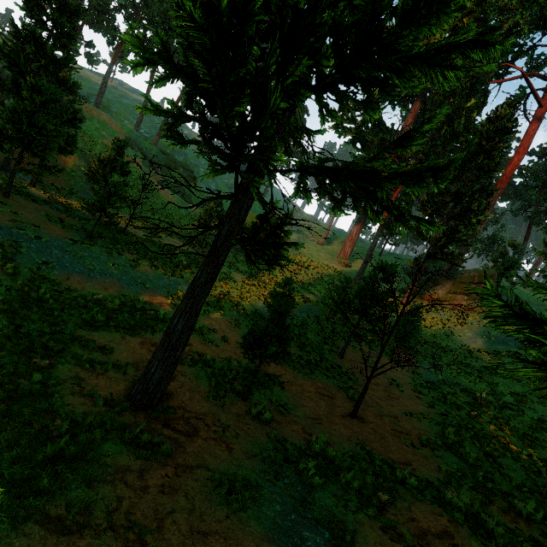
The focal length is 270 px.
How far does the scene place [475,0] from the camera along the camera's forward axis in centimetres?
3309

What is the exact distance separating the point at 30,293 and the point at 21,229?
526 cm

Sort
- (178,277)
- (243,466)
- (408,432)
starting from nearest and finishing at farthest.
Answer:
(243,466) < (408,432) < (178,277)

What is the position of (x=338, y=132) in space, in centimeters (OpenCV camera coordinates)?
(1050, -2272, 4394)

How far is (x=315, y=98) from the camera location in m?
6.14

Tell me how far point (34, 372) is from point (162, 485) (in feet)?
11.4

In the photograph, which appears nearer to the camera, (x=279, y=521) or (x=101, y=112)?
(x=279, y=521)

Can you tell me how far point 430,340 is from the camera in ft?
79.6

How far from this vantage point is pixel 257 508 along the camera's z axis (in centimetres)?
487

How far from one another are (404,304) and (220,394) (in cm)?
710

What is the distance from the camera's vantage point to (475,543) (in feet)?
18.4

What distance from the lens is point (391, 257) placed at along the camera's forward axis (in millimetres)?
58125

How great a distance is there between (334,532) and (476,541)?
3.57 metres

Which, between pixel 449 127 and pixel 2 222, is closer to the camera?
pixel 2 222

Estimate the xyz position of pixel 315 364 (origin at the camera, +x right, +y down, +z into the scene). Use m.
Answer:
(2.13, 4.58, 13.76)

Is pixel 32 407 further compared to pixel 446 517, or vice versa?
pixel 446 517

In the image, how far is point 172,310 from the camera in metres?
14.1

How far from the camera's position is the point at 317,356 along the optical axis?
14.9m

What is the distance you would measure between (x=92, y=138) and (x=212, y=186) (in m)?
35.3

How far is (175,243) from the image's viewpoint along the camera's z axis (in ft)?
87.3

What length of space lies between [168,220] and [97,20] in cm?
3804

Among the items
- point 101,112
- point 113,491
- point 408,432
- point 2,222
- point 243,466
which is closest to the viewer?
point 113,491

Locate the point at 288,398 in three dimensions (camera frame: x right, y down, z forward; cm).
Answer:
(55, 459, 1003)
